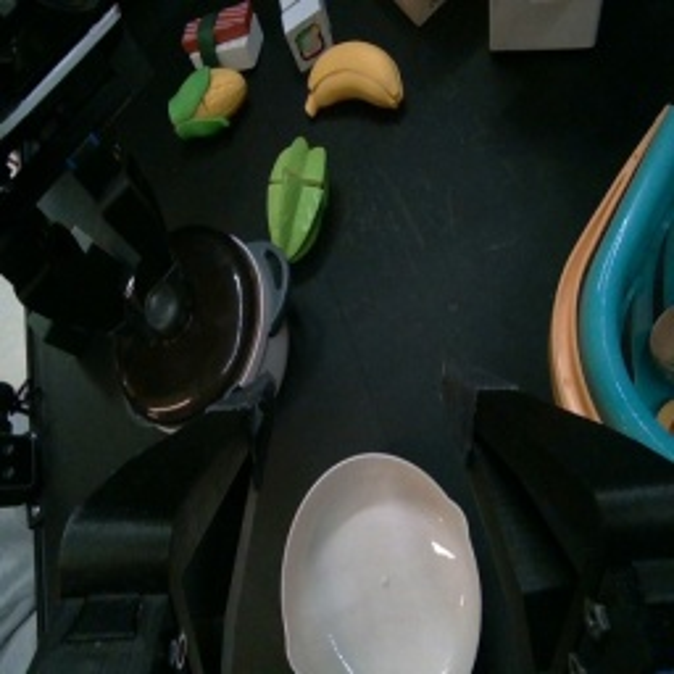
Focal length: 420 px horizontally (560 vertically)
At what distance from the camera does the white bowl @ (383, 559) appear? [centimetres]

approx. 24.3 cm

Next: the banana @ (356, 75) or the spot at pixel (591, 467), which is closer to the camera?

the spot at pixel (591, 467)

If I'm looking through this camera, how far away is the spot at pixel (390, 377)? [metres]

approx. 0.272 m

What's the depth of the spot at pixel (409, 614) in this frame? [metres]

approx. 0.230 m

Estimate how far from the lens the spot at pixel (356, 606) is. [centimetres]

approx. 24.1 cm

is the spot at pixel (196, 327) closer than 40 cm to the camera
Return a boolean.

true

